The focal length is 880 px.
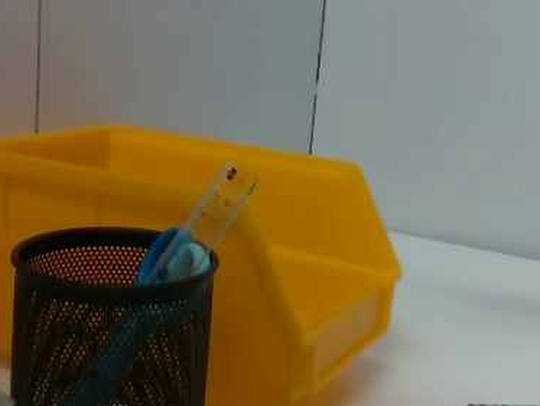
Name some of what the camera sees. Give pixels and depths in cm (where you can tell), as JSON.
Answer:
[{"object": "yellow bin", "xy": [295, 259], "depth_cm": 53.7}, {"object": "clear ruler", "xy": [220, 204]}, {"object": "pen holder", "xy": [114, 367], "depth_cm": 33.1}]

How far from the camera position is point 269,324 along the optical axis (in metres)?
0.409

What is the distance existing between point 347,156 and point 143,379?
56.4 cm

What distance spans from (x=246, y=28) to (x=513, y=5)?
0.807ft

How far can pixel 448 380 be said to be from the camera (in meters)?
0.524

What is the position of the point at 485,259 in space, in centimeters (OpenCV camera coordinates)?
(19.5, 5.1, 79.7)

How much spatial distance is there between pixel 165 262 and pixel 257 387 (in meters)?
0.093

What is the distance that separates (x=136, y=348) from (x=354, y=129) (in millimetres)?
567

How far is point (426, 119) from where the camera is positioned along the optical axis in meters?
0.836

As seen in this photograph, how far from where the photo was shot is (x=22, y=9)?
508mm

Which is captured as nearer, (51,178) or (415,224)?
(51,178)

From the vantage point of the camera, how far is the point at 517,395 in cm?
51.2

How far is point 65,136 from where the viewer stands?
0.547 metres

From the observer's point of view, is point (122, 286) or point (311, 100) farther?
point (311, 100)

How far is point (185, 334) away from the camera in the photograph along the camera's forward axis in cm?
34.2

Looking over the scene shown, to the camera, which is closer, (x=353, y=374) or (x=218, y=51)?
(x=353, y=374)

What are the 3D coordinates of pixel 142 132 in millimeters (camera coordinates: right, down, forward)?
(-84, -47, 581)

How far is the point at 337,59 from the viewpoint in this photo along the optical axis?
862mm
